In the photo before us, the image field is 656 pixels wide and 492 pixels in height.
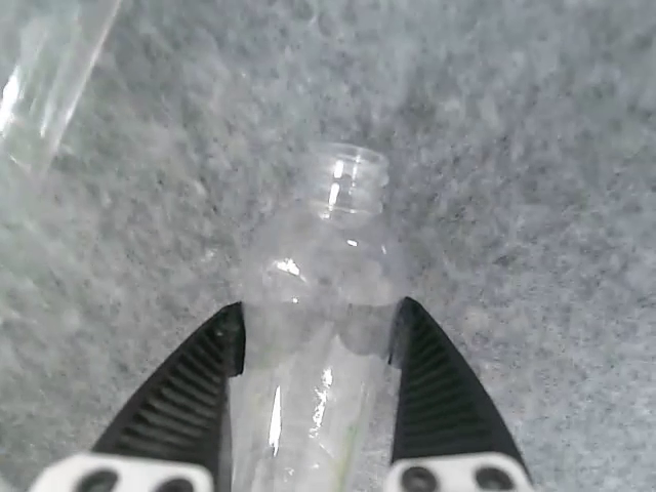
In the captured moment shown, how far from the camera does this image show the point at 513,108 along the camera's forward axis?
11.4 centimetres

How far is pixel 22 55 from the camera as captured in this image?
115mm

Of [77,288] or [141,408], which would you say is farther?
[77,288]

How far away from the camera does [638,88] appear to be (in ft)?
0.363

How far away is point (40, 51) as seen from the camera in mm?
114

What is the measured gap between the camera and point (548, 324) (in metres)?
0.140

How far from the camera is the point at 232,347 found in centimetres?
11.4

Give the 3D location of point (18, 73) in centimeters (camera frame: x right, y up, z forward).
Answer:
(-8.1, 4.4, 11.7)

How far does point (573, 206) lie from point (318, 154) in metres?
0.070

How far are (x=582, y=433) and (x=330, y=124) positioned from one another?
0.134 m

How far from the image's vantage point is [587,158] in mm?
119

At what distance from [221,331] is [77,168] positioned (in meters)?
0.062

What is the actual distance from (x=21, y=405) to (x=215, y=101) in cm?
13.8

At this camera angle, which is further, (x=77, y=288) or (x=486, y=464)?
(x=77, y=288)

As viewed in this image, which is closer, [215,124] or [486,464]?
[486,464]

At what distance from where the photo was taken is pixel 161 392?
0.094 metres

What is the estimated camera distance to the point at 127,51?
0.370 feet

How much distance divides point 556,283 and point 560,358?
27 mm

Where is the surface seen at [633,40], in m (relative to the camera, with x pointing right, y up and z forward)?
(0.068, 0.047, 0.105)

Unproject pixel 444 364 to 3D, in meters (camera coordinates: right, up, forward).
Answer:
(0.025, -0.027, 0.108)

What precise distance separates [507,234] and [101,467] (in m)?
0.109
